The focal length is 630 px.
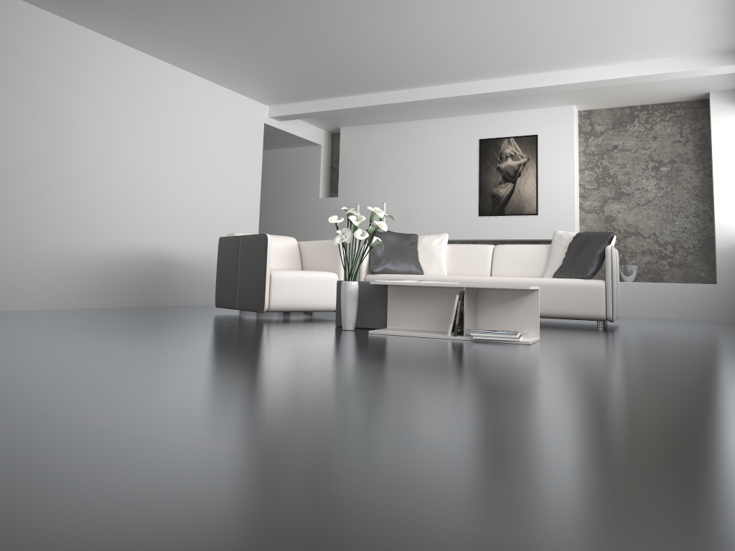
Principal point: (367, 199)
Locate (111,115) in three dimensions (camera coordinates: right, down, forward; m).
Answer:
(-2.39, -0.79, 5.91)

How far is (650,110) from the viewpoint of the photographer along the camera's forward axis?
24.7 ft

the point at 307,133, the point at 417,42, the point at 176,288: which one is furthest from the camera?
the point at 307,133

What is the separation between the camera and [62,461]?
3.55 ft

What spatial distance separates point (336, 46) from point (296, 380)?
4.44 metres

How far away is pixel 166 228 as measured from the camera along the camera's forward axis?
6474mm

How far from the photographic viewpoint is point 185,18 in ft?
17.7

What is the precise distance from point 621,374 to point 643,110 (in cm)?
594

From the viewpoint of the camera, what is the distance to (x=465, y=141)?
325 inches

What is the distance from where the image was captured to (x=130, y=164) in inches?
240

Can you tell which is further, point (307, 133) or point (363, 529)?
point (307, 133)

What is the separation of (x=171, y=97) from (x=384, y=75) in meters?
2.25

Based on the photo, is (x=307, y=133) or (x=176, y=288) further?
(x=307, y=133)

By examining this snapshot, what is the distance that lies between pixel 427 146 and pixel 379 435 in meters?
7.30

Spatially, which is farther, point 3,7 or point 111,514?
point 3,7

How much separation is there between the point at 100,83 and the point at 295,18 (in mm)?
1959

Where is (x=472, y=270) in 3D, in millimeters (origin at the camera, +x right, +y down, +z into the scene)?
(1009, 676, 6064)

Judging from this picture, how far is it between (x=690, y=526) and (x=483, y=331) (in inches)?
108

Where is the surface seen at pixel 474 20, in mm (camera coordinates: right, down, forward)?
(896, -1498, 5278)

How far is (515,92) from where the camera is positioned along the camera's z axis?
22.1 ft

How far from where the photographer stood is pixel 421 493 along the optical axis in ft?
3.19

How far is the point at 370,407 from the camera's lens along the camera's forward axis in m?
1.62

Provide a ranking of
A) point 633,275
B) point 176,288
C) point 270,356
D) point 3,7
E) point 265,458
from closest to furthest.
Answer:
point 265,458 < point 270,356 < point 3,7 < point 176,288 < point 633,275
